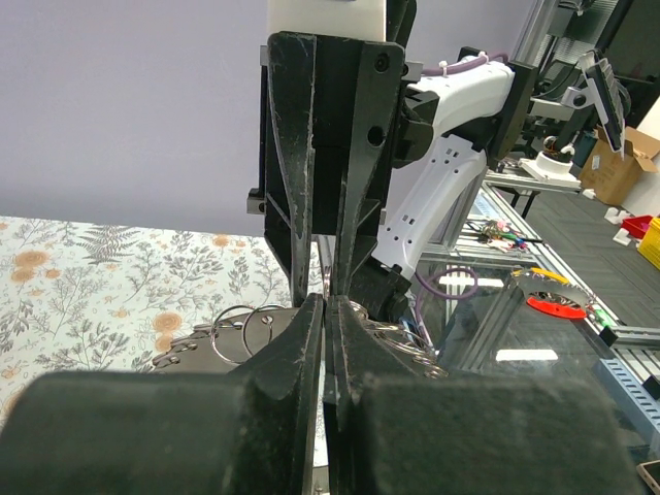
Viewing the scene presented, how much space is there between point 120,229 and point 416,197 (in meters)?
0.549

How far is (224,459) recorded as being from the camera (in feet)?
0.102

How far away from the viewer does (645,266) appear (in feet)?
9.464

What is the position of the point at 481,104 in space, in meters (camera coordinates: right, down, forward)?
(0.163, -0.162, 0.437)

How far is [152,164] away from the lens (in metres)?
0.744

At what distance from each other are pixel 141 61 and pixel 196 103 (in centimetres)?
10.2

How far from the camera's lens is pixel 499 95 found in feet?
1.497

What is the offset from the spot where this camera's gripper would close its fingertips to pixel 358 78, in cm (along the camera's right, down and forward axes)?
(1.5, -9.7, 3.1)

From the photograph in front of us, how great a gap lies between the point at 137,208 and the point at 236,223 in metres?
0.193

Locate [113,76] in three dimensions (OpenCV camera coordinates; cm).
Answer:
(-36.0, -29.0, 65.3)

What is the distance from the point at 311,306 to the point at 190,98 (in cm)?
67.3

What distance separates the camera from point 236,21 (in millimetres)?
630

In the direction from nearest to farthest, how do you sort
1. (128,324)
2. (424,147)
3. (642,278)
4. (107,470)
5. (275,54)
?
(107,470) < (275,54) < (424,147) < (128,324) < (642,278)

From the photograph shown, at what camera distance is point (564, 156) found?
53.25 inches

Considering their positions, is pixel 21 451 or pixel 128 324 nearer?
pixel 21 451

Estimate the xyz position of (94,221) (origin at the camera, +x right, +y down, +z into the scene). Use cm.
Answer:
(-47.4, -6.3, 79.1)

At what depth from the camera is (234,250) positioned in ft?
2.479

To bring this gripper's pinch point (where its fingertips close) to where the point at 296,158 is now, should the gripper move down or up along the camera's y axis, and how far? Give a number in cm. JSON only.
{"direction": "up", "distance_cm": 6.0}

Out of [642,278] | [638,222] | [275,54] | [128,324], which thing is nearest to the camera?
[275,54]

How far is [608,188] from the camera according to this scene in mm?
3491

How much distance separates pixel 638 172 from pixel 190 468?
4218 mm

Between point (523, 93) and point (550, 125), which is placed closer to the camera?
point (523, 93)

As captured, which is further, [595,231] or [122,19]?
[595,231]

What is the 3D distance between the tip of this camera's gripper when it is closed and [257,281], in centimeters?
56.0

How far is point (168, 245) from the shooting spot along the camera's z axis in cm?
72.8

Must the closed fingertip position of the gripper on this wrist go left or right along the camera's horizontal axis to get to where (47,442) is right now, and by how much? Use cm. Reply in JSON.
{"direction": "left", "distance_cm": 1.8}

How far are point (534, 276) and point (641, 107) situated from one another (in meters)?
3.223
